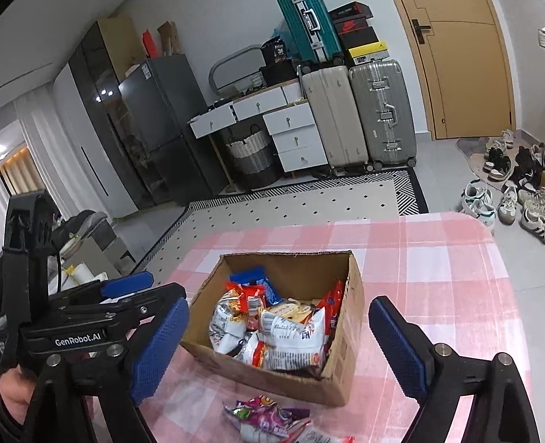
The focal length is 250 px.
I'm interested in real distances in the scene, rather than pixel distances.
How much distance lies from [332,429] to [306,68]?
229.6 cm

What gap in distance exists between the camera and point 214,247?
2.428 ft

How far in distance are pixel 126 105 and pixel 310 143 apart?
2.34m

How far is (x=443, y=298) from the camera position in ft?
1.09

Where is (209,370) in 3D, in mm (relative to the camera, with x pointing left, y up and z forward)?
(117, -270, 380)

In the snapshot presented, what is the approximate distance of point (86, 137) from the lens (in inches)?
117.98

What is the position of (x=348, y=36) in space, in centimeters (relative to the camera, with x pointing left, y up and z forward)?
(-64.6, 164.2, 164.9)

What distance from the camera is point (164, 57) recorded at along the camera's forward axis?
2206mm

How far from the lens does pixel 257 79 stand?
2279mm

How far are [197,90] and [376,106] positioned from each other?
2137mm

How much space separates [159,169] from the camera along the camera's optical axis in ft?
9.60

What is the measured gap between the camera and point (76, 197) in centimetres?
320.9

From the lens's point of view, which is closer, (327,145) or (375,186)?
(375,186)

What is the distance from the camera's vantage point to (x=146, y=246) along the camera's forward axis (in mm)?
2516

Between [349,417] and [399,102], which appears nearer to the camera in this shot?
[349,417]

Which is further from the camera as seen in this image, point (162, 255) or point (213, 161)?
point (213, 161)

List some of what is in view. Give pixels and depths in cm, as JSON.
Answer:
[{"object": "purple snack bag", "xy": [268, 418], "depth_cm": 22.9}, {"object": "pink checked table", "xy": [449, 273], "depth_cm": 36.4}, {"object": "brown cardboard box", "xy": [342, 374], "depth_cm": 23.2}]

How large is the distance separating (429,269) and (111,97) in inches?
149.33
